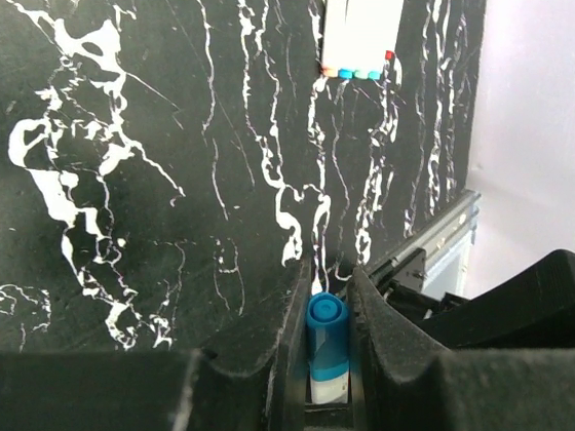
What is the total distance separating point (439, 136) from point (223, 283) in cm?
33.9

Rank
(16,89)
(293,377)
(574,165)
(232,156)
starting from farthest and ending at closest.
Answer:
(574,165) > (232,156) > (16,89) > (293,377)

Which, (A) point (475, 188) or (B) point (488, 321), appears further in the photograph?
(A) point (475, 188)

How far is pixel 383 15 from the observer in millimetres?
350

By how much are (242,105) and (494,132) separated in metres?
0.467

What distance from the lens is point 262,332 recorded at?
8.9 cm

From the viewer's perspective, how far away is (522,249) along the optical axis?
0.651 m

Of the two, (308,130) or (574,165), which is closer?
(308,130)

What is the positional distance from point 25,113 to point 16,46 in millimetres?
26

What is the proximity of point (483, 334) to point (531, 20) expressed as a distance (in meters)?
0.546

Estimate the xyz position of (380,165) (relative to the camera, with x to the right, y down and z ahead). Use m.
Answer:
(0.091, -0.048, 0.423)

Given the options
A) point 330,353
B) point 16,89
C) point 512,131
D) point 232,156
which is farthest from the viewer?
point 512,131

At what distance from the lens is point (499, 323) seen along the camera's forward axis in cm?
13.7

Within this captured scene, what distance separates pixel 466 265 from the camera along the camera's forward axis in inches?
28.44

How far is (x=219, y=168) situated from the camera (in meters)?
0.277

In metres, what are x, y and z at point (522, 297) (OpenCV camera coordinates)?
(0.075, 0.026, 0.134)

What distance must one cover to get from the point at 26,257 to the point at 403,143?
0.349 meters

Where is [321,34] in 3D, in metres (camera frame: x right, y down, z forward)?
(0.025, -0.129, 0.314)

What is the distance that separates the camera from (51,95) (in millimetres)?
198

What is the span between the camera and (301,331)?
102mm

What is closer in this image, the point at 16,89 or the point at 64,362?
the point at 64,362

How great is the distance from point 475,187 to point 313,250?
1.308 feet

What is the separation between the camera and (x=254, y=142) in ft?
0.961
